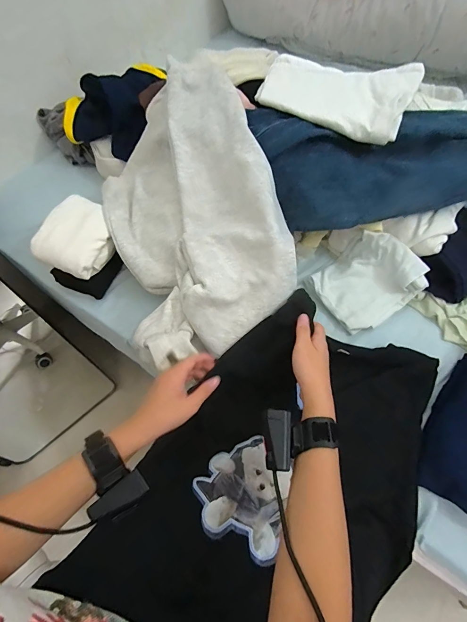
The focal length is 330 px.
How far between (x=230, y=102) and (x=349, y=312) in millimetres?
420

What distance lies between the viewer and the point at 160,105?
24.74 inches

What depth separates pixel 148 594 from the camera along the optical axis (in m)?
0.444

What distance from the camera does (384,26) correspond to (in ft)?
2.953

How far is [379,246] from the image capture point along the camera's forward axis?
602mm

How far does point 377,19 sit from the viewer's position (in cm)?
89.6

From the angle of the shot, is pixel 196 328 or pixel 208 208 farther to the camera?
pixel 208 208

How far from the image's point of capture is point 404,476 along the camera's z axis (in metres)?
0.486

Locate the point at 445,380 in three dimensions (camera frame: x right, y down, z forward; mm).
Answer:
(349, 115, 539)

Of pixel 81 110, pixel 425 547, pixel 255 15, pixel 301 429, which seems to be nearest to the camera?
pixel 301 429

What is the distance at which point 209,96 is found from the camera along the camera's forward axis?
57.6 cm

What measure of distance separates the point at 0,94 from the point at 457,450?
126.1 cm

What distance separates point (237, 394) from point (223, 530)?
194 mm

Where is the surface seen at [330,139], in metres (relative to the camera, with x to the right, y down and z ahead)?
(0.170, -0.299, 0.571)

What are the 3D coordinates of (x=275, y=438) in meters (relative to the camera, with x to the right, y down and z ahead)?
(0.051, 0.154, 0.394)

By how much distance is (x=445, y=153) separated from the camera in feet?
1.898

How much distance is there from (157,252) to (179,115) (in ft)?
0.820

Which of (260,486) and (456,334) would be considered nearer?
(260,486)

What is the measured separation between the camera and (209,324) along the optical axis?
1.667 ft

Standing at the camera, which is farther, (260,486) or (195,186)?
(195,186)

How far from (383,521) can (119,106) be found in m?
1.007

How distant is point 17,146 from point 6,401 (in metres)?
0.940

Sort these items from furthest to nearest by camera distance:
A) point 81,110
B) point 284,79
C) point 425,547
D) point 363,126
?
point 81,110 → point 284,79 → point 363,126 → point 425,547
